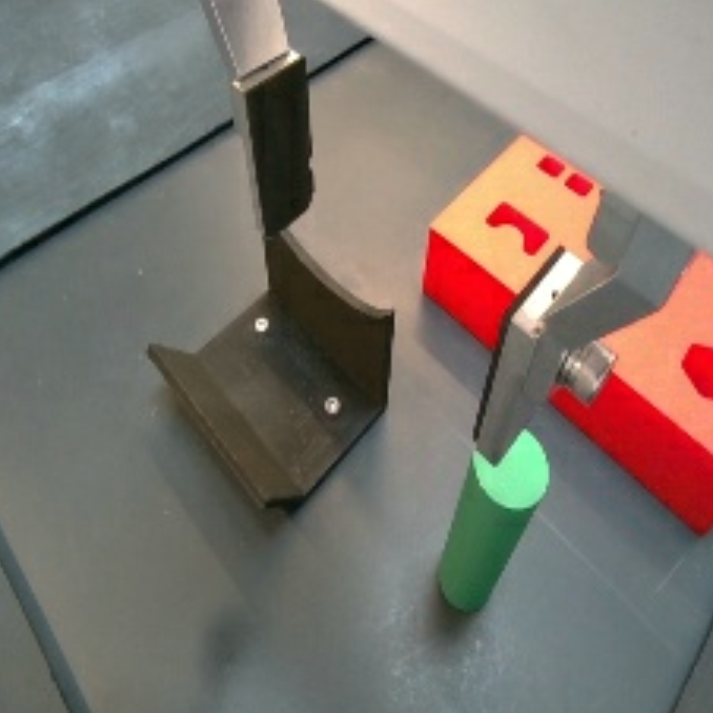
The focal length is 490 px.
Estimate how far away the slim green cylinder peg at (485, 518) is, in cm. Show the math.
True size ≈ 2.9 cm
Opposite edges: (459, 510), (521, 530)
Apparent size = √((521 - 459)² + (530 - 510)²) = 65 px
Depth = focal length · true size / apparent size = 490 · 2.9 / 65 = 21.9 cm
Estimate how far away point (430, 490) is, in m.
0.318
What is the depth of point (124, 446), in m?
0.328
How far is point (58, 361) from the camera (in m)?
0.358
